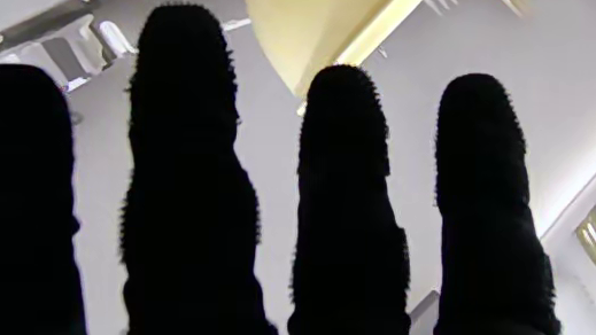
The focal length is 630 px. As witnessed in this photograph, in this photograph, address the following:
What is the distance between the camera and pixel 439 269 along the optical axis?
529 mm

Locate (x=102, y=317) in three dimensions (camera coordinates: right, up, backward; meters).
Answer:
(-0.128, -0.096, -0.430)

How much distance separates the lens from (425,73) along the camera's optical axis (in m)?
0.555

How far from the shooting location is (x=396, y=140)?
529mm

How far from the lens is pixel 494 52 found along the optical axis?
601 mm

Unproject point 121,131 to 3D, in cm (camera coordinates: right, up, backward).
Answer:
(-12.5, 2.7, -44.7)

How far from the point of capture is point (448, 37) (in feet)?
1.891

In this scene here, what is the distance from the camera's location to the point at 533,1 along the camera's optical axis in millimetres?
640

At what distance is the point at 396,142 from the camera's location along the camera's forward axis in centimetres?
52.8

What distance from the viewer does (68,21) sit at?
1.456 feet

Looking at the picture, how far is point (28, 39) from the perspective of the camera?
17.00 inches

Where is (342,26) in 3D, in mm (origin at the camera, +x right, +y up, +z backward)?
(14, 43, -187)
